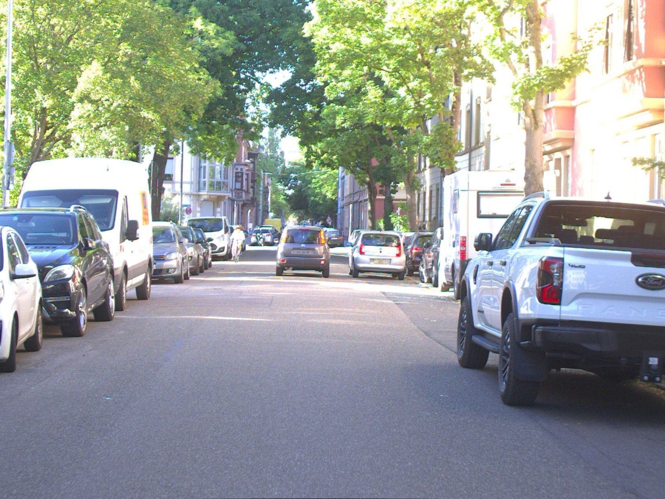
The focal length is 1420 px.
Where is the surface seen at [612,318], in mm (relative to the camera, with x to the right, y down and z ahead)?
(2199, 535, 11210)

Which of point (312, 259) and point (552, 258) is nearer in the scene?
point (552, 258)

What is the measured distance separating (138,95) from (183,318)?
1725 cm

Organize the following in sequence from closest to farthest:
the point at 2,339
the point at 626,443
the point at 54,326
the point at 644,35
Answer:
1. the point at 626,443
2. the point at 2,339
3. the point at 54,326
4. the point at 644,35

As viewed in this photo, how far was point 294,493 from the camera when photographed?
8103 mm

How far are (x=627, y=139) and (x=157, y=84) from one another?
13.2 meters

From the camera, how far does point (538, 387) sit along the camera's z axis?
39.2 feet

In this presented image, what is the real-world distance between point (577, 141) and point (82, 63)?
14.1 meters

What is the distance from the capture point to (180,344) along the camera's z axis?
57.5 ft

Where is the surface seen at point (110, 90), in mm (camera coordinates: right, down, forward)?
(-5921, -4202, 37841)

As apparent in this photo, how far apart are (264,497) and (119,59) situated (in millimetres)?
34555

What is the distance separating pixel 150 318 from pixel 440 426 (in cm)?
1170

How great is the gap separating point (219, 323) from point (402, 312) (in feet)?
17.6

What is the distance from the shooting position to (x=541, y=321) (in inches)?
443

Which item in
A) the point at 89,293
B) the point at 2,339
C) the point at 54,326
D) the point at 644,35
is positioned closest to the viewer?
the point at 2,339

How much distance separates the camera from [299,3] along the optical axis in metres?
71.8

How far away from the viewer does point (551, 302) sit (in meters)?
11.1

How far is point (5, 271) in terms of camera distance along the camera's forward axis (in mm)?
14521

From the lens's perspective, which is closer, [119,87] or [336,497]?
[336,497]

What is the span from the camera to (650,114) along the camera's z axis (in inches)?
1206

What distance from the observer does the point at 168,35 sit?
40.4 m

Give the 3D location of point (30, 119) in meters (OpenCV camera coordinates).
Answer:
(-8.93, -3.82, 41.89)

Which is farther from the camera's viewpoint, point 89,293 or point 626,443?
point 89,293
